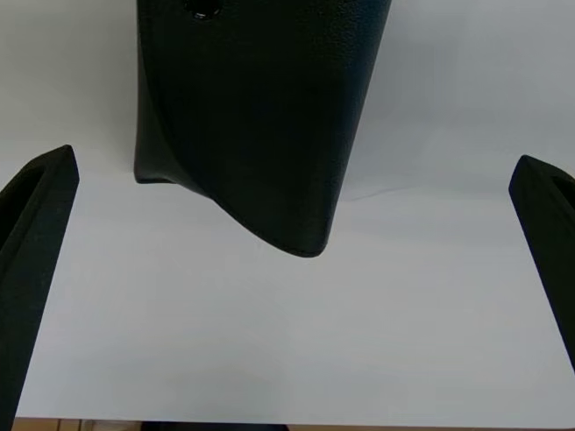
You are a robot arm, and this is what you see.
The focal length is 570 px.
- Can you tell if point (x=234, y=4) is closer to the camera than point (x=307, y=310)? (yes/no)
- yes
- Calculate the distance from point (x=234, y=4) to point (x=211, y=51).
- about 1.4 cm
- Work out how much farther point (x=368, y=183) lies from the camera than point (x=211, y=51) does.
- about 7.2 cm
